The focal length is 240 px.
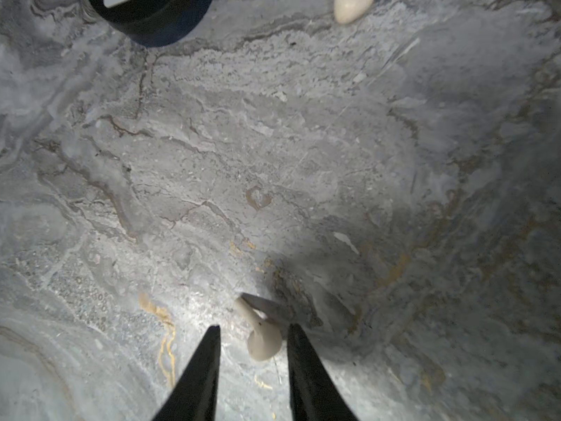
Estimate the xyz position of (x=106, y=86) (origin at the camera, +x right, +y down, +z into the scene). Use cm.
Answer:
(-12.0, -8.0, 14.8)

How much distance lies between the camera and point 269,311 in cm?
12.8

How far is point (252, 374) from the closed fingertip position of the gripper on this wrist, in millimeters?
47

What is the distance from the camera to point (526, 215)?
114 mm

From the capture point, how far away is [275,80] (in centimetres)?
13.1

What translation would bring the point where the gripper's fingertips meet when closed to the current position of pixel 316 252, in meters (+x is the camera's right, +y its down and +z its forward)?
(0.028, -0.029, 0.030)

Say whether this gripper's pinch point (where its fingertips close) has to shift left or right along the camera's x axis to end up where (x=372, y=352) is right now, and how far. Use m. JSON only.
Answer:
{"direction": "right", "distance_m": 0.054}

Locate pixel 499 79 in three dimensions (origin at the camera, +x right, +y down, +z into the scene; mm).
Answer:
(98, -56, 117)

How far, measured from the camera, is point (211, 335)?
8.4 centimetres

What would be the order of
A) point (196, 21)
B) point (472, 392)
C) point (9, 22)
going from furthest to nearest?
1. point (9, 22)
2. point (196, 21)
3. point (472, 392)

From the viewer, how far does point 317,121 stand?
5.01 inches

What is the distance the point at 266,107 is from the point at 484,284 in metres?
0.131

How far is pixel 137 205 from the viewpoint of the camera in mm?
142

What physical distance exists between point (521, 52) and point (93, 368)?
0.283 metres

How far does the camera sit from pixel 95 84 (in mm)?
149

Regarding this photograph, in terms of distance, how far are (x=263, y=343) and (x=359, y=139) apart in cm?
10.6

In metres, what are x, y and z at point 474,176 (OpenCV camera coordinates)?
(0.087, -0.015, 0.117)

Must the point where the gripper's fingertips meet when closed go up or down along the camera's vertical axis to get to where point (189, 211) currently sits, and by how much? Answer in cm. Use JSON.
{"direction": "up", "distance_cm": 4.9}

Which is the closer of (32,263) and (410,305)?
(410,305)

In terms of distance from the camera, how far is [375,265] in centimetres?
12.2

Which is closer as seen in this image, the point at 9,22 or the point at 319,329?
the point at 319,329

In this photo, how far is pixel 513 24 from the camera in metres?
0.116

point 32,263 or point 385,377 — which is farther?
point 32,263

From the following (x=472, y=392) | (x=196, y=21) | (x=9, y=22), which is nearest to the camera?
(x=472, y=392)

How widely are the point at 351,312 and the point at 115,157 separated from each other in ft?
0.550

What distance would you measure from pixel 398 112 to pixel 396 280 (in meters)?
0.077

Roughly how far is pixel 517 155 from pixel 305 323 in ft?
0.393
